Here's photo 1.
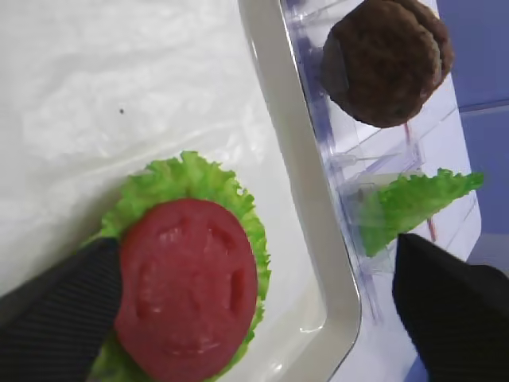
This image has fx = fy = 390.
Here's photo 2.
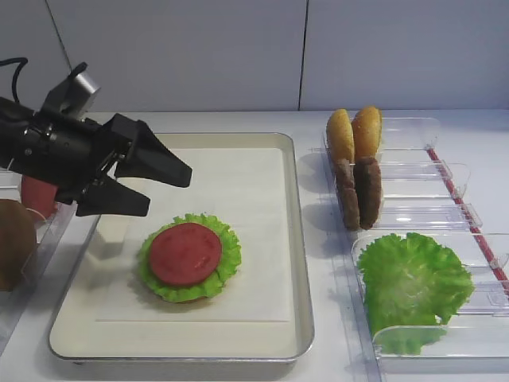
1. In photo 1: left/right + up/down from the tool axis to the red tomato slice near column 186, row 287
That's 3.2 centimeters to the left and 4.4 centimeters down.
